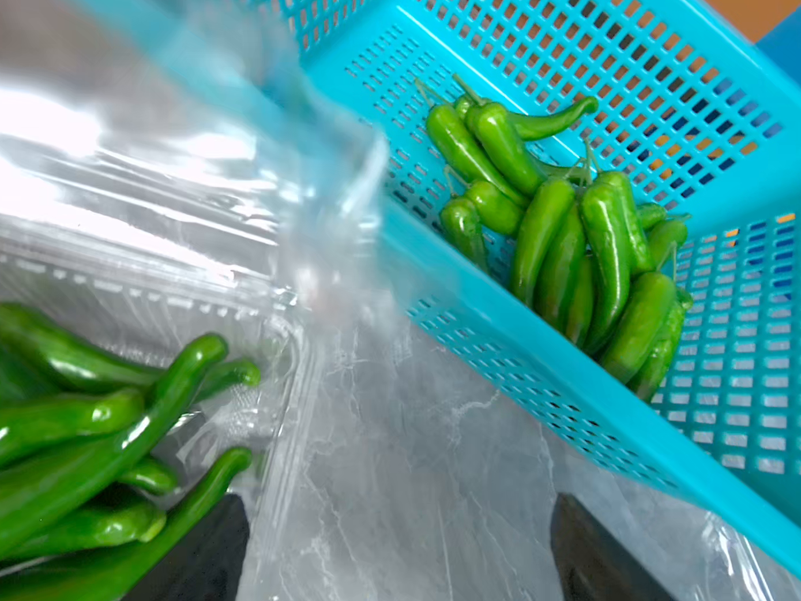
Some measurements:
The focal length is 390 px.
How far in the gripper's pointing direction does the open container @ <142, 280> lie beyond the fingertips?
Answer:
10.4 centimetres
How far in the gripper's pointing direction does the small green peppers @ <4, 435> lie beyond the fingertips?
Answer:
2.2 centimetres
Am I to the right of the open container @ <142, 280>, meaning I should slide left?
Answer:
yes
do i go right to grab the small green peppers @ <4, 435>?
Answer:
no
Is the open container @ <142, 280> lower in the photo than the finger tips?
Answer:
no
